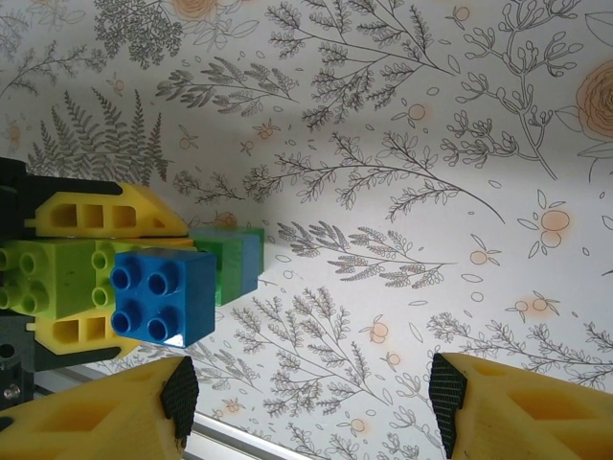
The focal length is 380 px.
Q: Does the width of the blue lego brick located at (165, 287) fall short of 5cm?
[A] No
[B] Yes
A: [B]
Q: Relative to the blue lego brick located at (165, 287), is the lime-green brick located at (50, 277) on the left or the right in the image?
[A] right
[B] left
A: [B]
